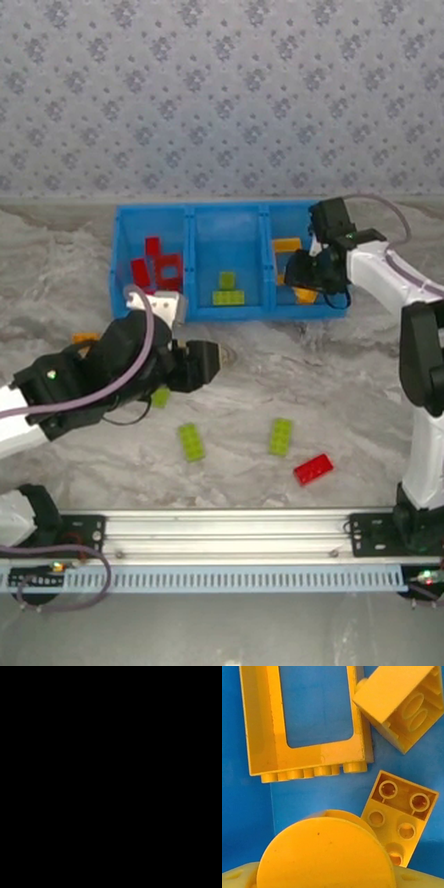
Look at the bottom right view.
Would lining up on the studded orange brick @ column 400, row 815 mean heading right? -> yep
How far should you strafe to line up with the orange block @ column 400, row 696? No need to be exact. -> 3 cm right
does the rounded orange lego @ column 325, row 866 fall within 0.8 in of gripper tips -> nope
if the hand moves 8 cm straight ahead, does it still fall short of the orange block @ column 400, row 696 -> nope
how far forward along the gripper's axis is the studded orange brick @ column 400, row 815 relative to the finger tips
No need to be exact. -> 4 cm
